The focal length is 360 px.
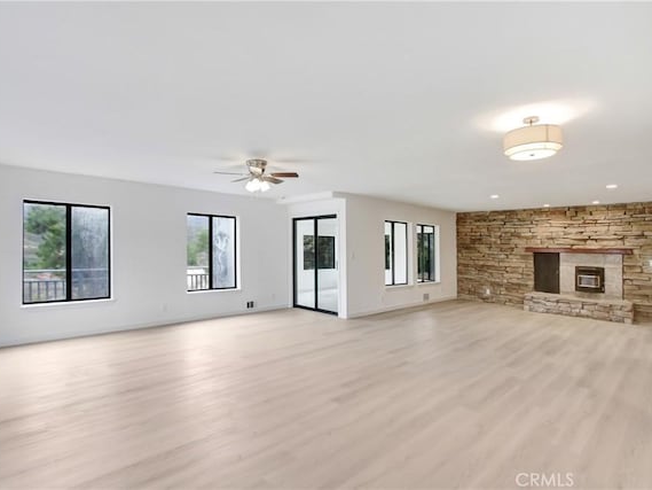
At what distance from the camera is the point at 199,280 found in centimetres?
687

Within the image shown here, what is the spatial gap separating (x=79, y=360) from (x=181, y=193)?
327 cm

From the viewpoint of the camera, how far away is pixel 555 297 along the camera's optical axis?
7971 millimetres

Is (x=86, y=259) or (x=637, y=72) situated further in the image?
(x=86, y=259)

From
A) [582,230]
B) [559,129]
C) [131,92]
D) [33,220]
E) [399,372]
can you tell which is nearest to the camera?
[131,92]

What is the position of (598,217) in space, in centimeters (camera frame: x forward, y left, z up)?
(793, -588, 59)

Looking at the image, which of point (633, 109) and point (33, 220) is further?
point (33, 220)

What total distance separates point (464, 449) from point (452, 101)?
2.49 meters

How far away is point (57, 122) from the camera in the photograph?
3.02m

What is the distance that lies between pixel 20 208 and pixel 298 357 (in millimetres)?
4392

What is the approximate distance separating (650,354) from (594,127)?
11.8 ft

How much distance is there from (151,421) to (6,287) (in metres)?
3.64

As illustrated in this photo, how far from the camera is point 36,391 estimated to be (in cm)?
331

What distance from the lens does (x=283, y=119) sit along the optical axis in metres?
3.03

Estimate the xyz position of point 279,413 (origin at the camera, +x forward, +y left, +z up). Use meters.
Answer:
(2.98, 0.40, -1.42)

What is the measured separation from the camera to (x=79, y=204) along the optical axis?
212 inches

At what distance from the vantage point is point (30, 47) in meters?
1.90

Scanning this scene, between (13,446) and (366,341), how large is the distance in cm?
403

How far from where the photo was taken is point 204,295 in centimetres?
676

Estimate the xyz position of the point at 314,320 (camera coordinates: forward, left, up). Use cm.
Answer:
(671, 23, -143)

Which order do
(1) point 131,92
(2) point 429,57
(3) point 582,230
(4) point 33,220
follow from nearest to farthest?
(2) point 429,57 < (1) point 131,92 < (4) point 33,220 < (3) point 582,230

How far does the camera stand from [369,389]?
11.6 feet
